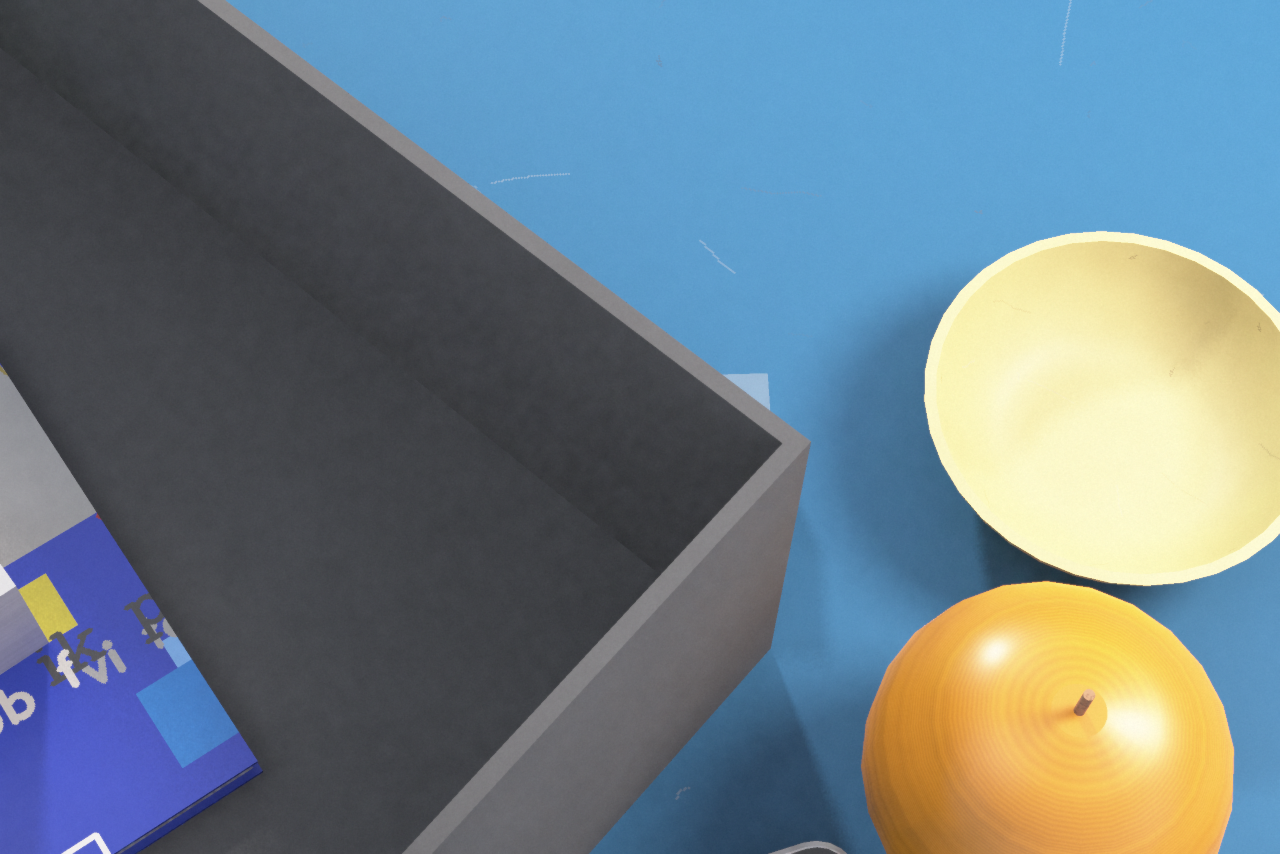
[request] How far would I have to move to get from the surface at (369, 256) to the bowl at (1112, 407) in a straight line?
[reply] The distance separating the surface at (369, 256) and the bowl at (1112, 407) is roughly 8.0 in.
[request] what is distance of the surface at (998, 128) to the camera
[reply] The distance from the camera to the surface at (998, 128) is 23.4 in.
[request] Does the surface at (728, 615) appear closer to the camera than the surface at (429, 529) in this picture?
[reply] Yep
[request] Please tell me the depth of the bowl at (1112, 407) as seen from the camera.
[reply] The bowl at (1112, 407) is at a depth of 21.6 in.
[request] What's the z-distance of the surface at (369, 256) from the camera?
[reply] The z-distance from the camera to the surface at (369, 256) is 20.0 in.
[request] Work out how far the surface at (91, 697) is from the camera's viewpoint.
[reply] The camera sees the surface at (91, 697) at a depth of 19.7 in.
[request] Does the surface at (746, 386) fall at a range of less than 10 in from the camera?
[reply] Nope
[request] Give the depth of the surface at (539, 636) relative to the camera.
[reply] The surface at (539, 636) is at a depth of 20.5 in.
